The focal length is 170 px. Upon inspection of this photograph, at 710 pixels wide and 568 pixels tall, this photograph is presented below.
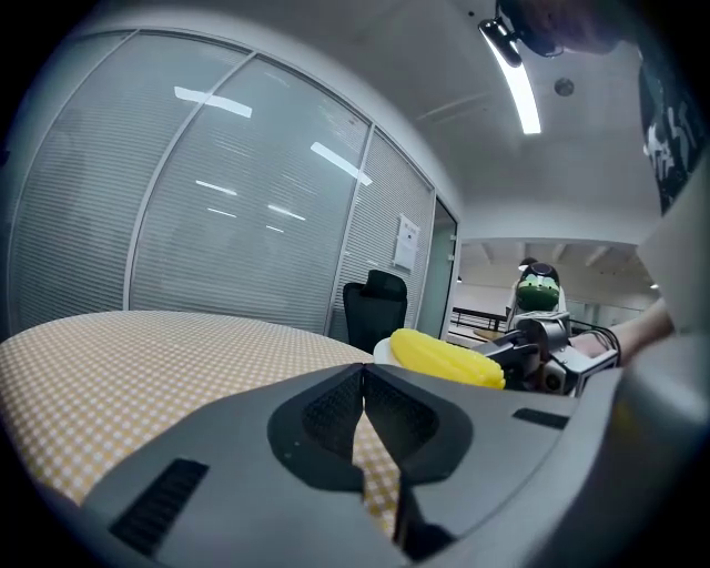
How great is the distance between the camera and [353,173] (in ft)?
3.46

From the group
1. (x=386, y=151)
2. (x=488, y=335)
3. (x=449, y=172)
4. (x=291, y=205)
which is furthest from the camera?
(x=449, y=172)

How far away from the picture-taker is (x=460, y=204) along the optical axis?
2333 mm

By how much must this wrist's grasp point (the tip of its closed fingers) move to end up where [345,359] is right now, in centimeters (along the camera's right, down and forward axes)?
(-4.4, 18.8, 38.8)

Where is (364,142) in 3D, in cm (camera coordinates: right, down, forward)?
(5.9, -110.5, 108.1)

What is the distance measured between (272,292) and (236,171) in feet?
2.10

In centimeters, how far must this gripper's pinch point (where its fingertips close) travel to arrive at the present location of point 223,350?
44.8

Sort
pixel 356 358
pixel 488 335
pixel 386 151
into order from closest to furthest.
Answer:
pixel 356 358, pixel 386 151, pixel 488 335

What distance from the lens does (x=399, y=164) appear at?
137.1 cm

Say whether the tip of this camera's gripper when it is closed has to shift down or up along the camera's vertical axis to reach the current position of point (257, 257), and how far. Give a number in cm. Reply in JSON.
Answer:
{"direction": "up", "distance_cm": 18.0}

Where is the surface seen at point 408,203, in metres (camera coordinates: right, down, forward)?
(0.502, -0.776, 1.492)

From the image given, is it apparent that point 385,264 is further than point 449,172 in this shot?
No

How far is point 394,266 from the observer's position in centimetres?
142.4

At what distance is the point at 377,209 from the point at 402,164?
65.0 centimetres

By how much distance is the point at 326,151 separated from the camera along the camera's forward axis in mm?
904

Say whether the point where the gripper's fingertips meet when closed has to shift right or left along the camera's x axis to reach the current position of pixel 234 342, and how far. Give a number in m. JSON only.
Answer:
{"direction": "left", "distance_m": 0.368}

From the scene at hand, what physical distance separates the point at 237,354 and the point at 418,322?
2395 mm

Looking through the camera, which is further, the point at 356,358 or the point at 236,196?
the point at 236,196

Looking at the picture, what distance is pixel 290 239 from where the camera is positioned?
84.7cm

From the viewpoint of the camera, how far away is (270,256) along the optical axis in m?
0.79

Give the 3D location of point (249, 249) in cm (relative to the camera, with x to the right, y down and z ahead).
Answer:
(-52.1, -16.7, 72.0)

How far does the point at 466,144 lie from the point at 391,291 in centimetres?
284.4

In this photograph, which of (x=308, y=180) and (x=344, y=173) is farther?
(x=344, y=173)

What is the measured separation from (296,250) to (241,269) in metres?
0.30

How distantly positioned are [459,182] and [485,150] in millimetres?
718

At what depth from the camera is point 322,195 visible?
0.93 meters

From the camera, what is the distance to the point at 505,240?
6.434 ft
